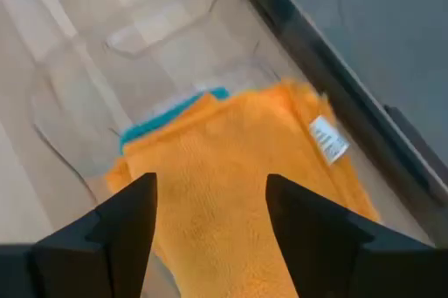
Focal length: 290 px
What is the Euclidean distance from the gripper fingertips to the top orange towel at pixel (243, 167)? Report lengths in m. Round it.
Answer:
0.03
